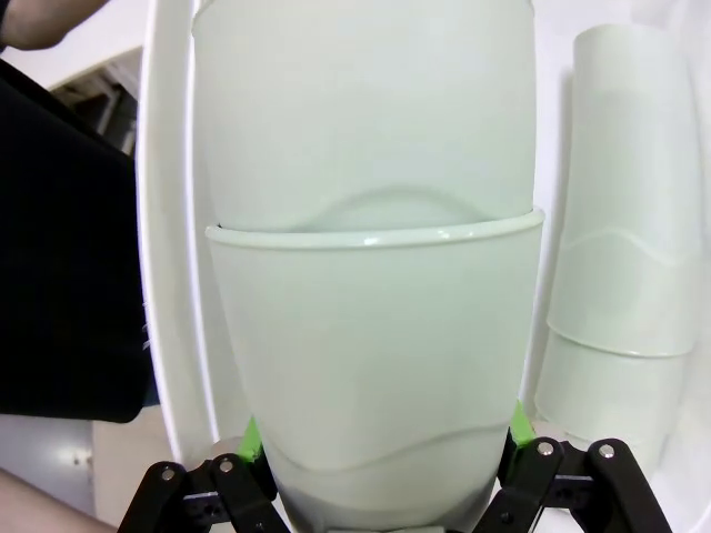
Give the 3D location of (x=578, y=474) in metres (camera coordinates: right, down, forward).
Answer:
(0.057, 0.052, 0.084)

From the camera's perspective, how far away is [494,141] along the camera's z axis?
0.210 feet

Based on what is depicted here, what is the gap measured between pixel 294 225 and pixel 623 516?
95 millimetres

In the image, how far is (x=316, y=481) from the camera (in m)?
0.09

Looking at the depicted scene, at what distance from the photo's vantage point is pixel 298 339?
71mm

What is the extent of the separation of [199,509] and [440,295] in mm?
83

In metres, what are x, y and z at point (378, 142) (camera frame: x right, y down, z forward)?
(0.003, -0.020, 0.060)

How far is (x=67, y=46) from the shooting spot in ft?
2.57

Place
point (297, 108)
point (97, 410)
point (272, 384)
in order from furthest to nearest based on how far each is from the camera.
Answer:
point (97, 410) > point (272, 384) > point (297, 108)

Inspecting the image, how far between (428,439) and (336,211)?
0.167ft

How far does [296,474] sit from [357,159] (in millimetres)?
74

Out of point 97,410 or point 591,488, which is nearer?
point 591,488

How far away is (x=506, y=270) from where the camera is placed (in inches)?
2.78

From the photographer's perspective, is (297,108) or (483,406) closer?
(297,108)

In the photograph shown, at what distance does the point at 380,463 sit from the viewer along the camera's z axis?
81 millimetres

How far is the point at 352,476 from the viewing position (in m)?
0.08

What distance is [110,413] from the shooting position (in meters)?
0.43

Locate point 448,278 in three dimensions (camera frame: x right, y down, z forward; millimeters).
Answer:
(15, 1, 66)

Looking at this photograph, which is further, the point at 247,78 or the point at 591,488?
the point at 591,488

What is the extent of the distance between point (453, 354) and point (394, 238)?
0.086ft

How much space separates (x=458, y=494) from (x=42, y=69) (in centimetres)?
132.1

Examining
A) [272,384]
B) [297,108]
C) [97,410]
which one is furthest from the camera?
[97,410]

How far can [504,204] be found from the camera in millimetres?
70
